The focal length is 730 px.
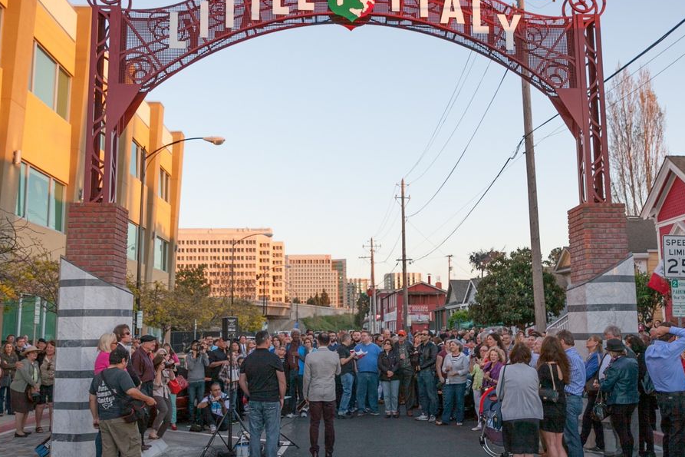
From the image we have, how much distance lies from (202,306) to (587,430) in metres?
30.7

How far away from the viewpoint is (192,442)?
13.5 m

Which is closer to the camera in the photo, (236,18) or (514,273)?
(236,18)

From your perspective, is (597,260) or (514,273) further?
(514,273)

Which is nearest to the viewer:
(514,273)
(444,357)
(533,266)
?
(444,357)

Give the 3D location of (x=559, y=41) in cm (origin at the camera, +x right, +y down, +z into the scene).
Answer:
(393, -338, 1299)

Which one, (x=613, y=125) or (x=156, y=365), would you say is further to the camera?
(x=613, y=125)

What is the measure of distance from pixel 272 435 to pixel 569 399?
4171 mm

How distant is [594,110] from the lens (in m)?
12.8

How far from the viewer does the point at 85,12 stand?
28836 mm

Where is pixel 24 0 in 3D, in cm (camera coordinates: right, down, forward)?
(-973, -699, 2256)

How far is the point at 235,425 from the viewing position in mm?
15998

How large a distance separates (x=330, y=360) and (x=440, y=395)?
701 cm

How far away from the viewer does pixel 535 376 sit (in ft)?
28.7

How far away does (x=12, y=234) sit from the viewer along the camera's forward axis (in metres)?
21.2

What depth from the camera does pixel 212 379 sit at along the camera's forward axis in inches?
636

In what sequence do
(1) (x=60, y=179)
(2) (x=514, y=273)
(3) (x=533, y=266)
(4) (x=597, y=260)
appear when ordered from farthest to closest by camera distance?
(2) (x=514, y=273) > (1) (x=60, y=179) > (3) (x=533, y=266) > (4) (x=597, y=260)

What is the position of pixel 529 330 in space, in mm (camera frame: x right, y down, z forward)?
(4161, 2267, 16003)

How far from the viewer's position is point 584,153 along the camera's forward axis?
12520 mm

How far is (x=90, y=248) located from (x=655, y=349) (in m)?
8.46

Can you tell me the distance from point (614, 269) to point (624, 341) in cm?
137

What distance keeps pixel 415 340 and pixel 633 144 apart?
102ft

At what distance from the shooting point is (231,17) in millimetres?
12842
